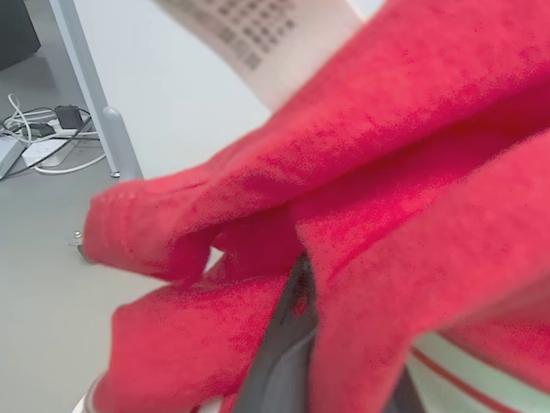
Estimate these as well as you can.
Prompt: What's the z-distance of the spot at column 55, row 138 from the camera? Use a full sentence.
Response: The camera sees the spot at column 55, row 138 at a depth of 127.1 cm.

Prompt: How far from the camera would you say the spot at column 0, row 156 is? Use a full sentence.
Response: The spot at column 0, row 156 is at a depth of 117.4 cm.

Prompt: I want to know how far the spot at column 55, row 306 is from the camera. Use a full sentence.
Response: Measured from the camera, the spot at column 55, row 306 is 78.5 cm away.

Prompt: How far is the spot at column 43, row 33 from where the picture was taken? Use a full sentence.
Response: Looking through the camera, the spot at column 43, row 33 is about 208.2 cm away.

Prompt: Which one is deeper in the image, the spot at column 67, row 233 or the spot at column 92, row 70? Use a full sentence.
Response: Between the spot at column 67, row 233 and the spot at column 92, row 70, the one that lies farther from the camera is the spot at column 67, row 233.

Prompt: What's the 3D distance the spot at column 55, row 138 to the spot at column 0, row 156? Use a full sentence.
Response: The spot at column 55, row 138 and the spot at column 0, row 156 are 14.7 cm apart.

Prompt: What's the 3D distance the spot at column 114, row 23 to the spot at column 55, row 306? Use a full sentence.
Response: A string stretched from the spot at column 114, row 23 to the spot at column 55, row 306 would measure 49.8 cm.

